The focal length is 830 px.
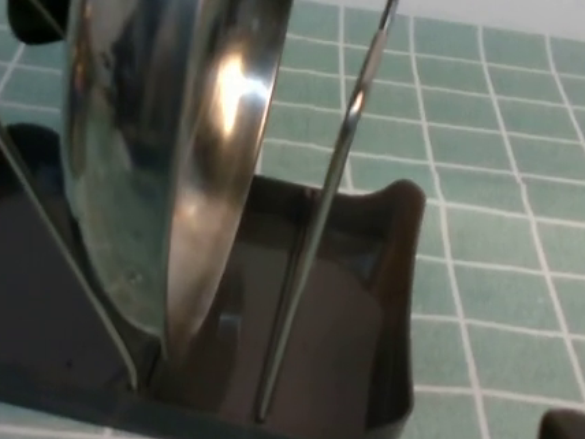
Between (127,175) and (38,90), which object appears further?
(38,90)

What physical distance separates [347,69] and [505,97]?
0.104m

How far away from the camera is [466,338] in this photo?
0.384 m

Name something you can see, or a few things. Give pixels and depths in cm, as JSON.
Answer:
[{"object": "shiny lid", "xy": [175, 107], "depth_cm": 20.5}]

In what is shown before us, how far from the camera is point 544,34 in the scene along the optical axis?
0.622 meters

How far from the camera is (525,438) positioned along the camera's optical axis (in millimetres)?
348

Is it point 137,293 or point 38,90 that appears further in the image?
point 38,90

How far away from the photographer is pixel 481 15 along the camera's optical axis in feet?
2.006

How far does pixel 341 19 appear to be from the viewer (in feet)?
1.921

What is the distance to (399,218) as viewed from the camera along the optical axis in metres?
0.404

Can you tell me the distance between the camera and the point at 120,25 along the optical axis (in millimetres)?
202

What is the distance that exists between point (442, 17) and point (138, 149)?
44.5 cm

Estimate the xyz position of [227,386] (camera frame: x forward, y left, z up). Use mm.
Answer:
(338, 27, -69)

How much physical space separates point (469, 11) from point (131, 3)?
0.452 metres

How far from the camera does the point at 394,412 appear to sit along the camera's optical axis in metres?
0.325

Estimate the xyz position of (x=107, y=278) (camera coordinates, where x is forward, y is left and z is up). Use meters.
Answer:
(0.245, 0.055, -0.018)

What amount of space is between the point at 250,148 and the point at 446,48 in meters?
0.254

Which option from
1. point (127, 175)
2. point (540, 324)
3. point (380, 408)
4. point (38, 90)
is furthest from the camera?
point (38, 90)
